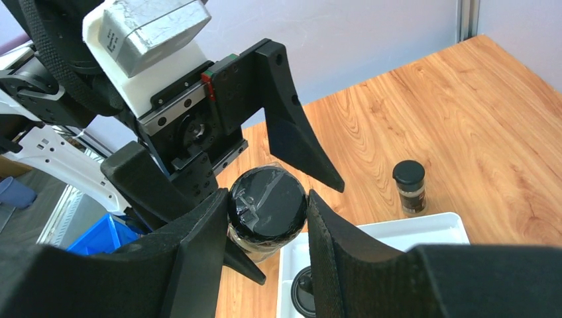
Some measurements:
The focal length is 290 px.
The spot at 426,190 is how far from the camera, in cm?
47.2

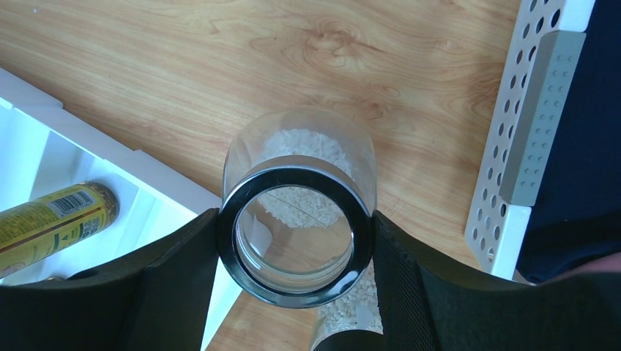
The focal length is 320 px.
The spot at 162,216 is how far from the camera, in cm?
27.4

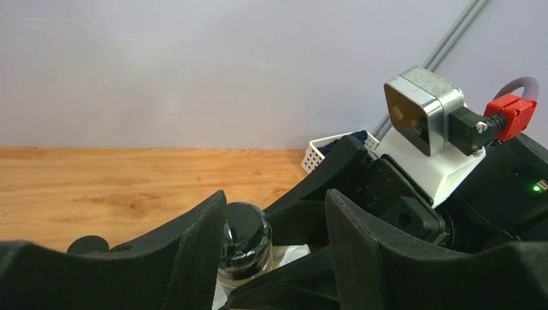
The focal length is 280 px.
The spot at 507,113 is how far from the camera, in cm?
14.1

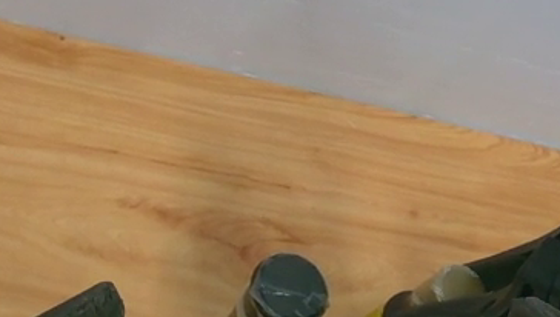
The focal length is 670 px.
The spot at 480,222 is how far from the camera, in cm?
52.8

